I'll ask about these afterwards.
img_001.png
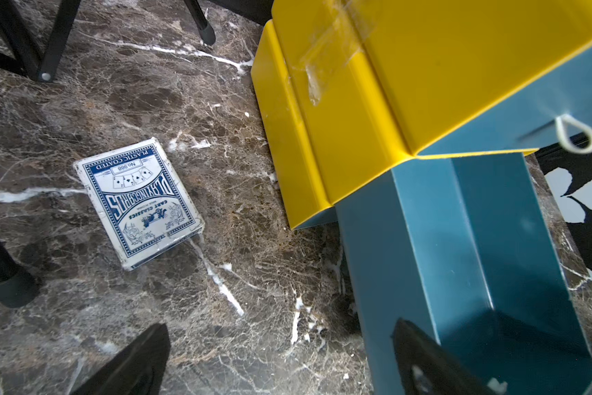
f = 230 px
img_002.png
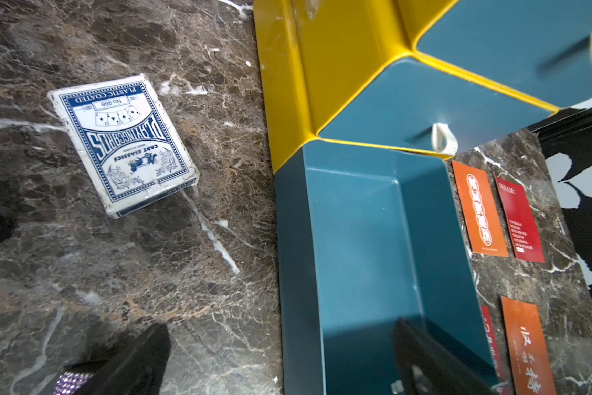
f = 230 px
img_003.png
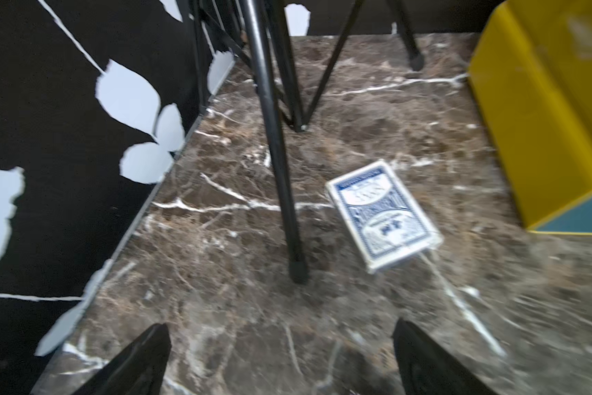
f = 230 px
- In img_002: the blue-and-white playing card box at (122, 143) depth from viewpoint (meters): 0.17
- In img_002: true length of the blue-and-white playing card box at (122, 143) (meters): 0.09
